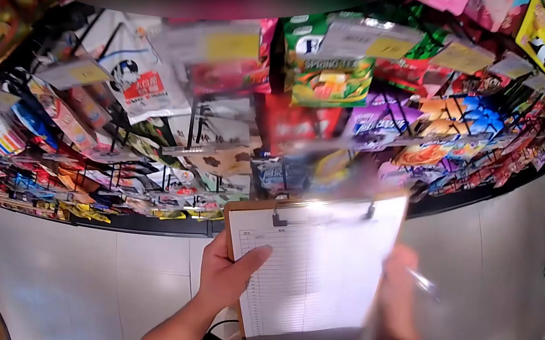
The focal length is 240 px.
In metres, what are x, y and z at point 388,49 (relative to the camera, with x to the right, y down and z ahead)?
(0.098, -0.096, 0.161)

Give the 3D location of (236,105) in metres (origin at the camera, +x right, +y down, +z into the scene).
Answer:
(-0.069, -0.123, 0.440)

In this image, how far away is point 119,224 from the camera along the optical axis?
1.36 m

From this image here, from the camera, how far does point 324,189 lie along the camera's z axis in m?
0.95

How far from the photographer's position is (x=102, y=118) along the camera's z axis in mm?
320

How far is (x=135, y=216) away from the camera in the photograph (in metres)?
1.31

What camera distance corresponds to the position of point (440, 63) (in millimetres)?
175

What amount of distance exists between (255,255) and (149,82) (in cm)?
26.5

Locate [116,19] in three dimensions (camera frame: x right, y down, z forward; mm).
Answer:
(-191, -182, 201)

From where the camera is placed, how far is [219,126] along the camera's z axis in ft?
1.34

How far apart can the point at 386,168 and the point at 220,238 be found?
1.914 ft

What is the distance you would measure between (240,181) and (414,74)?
0.51 m

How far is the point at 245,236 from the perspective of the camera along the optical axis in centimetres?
26.8

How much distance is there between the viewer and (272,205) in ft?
0.84

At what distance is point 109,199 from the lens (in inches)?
39.44

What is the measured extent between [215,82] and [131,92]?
13.0 cm
